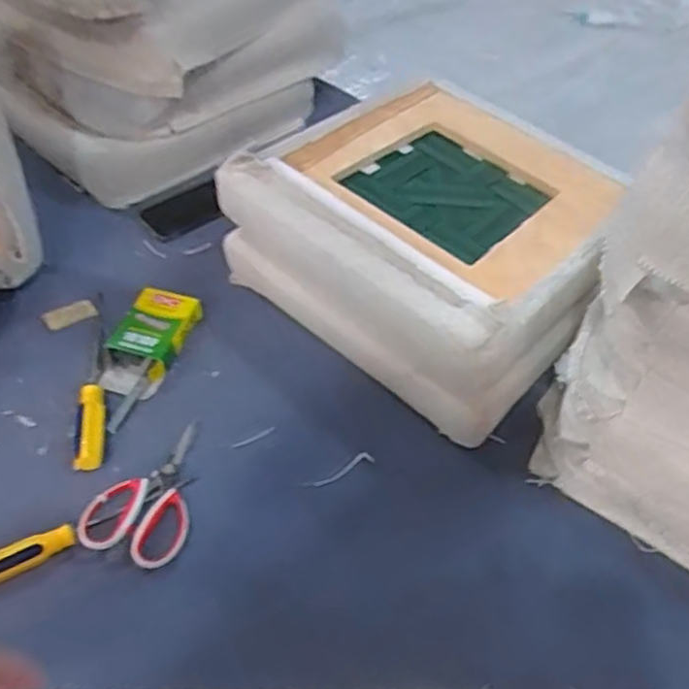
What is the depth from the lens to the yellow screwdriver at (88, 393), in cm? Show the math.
Edges: (97, 314), (85, 472)
Physical span parallel to the image plane ≈ 19.8 cm
Span in the image = √((97 - 85)² + (472 - 314)²) = 158 px
Focal length ≈ 700 px
Distance = focal length × physical span / span in the image = 700 × 19.8 / 158 = 87.7 cm
